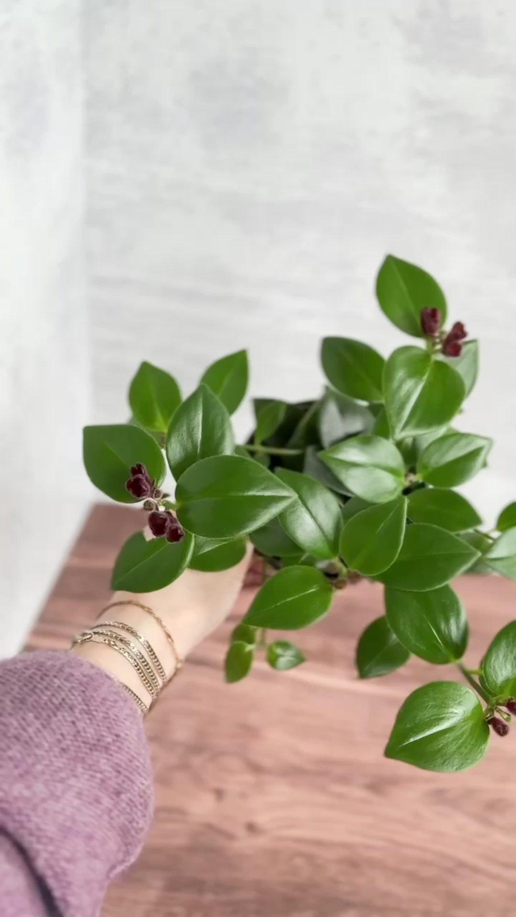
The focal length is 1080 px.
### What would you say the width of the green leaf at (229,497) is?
The real width of the green leaf at (229,497) is roughly 0.040 metres.

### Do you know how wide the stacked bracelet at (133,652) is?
The span of the stacked bracelet at (133,652) from edge to edge is 0.054 metres.

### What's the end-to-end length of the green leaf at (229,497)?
Along its longest axis, the green leaf at (229,497) measures 0.056 metres.

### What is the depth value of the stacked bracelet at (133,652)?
The camera sees the stacked bracelet at (133,652) at a depth of 0.600 metres.

